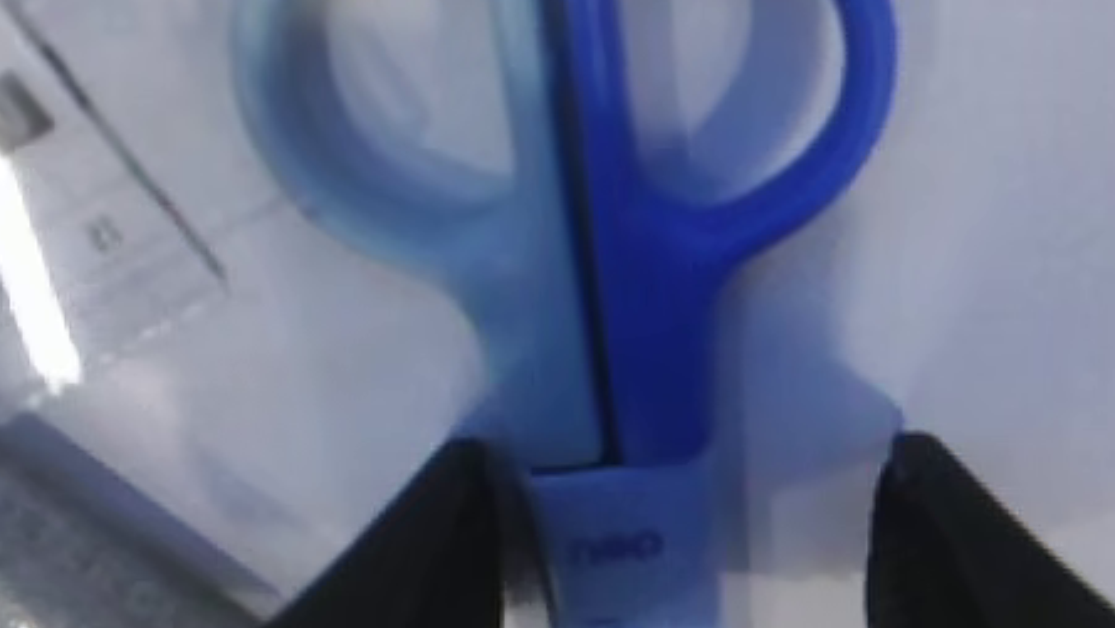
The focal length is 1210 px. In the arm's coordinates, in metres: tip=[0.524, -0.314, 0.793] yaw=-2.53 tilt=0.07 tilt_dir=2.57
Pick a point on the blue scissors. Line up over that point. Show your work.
Blue scissors: at (614, 290)
Spot straight below the gripper: (680, 472)
Error right in the picture ≈ -0.006 m
Error up in the picture ≈ 0.025 m
Picture right, in the arm's axes = (cos(yaw), sin(yaw)) = (cos(-2.53), sin(-2.53)) = (-0.819, -0.574)
Picture up, in the arm's axes = (-sin(yaw), cos(yaw)) = (0.574, -0.819)
Move = error right × picture right + error up × picture up = -0.006 × (-0.819, -0.574) + 0.025 × (0.574, -0.819) = (0.019, -0.017) m
Target = tip + move = (0.524, -0.314) + (0.019, -0.017) = (0.543, -0.331) m
Distance to move = √(0.019² + (-0.017)²) = 0.025 m
Lined up already (within 0.02 m)? 0.025 ≥ 0.02, so no
